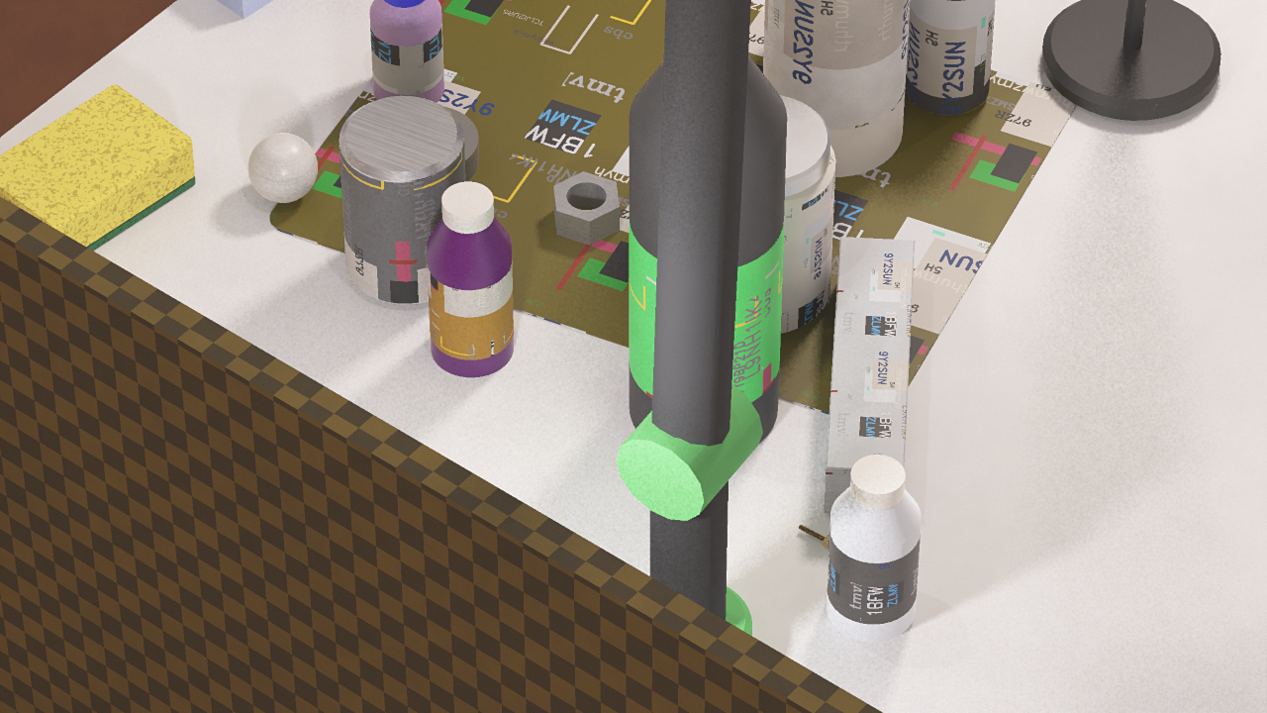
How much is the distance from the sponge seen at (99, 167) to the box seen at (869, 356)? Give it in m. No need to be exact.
~0.5 m
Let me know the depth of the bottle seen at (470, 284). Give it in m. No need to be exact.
~2.9 m
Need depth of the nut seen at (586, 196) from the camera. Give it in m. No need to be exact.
~3.0 m
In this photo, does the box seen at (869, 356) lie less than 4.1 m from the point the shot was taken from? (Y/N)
Y
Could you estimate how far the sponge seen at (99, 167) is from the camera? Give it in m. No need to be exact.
~3.0 m
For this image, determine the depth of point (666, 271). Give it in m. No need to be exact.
~2.5 m
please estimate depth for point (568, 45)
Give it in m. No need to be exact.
~3.1 m
